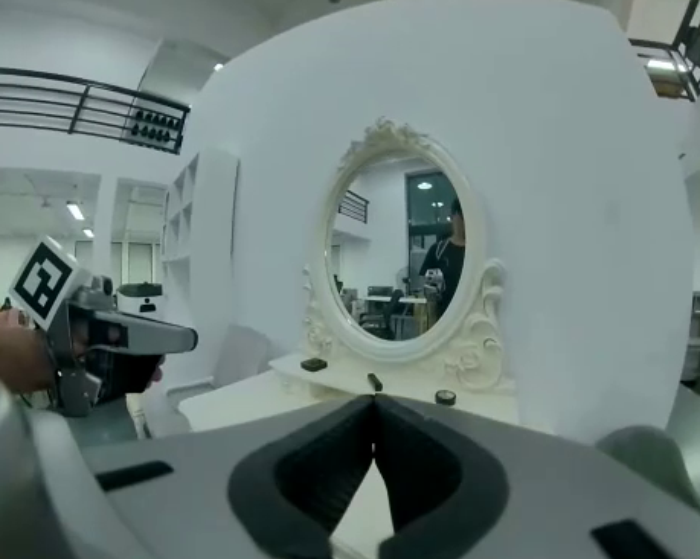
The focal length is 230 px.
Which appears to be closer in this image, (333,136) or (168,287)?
(333,136)

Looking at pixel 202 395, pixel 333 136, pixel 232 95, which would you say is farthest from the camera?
pixel 232 95

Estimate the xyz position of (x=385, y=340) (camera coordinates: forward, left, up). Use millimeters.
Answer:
(658, -102, -181)

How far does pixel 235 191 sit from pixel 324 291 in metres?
1.029

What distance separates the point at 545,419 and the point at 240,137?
202.2cm

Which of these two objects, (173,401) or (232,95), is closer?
(173,401)

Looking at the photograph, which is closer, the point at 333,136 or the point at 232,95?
the point at 333,136

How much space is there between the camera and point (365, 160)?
674 millimetres

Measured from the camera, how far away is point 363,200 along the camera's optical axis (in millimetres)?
718

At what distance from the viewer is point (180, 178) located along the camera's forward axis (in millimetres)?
1470

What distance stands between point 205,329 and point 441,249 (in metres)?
1.283

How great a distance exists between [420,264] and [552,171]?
41.5 cm

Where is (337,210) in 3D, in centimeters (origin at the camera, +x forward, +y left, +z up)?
(76.8, 4.4, 23.3)

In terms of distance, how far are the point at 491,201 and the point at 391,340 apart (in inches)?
18.40

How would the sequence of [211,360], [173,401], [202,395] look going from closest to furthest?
[202,395]
[173,401]
[211,360]

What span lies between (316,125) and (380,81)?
1.058ft

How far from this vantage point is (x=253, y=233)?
1157 millimetres

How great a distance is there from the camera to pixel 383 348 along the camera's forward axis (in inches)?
25.03

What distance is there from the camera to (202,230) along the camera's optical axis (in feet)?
3.952

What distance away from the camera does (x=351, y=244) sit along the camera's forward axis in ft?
2.461

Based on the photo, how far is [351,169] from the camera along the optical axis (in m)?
0.697

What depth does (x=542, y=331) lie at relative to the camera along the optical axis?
0.418 meters

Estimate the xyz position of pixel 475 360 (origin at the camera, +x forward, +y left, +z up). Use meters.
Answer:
(0.480, -0.294, -0.193)
